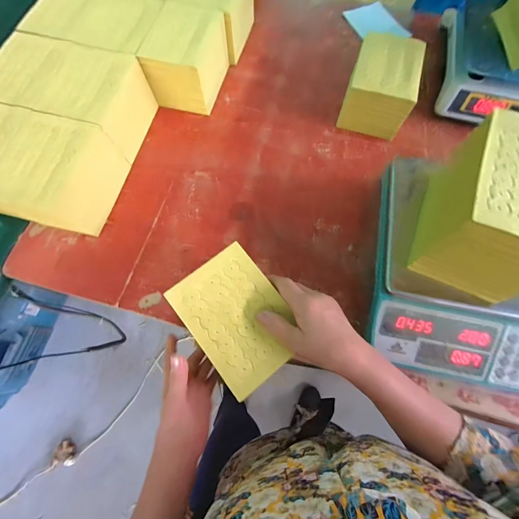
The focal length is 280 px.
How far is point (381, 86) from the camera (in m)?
0.501
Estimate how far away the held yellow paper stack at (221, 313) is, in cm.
34.9
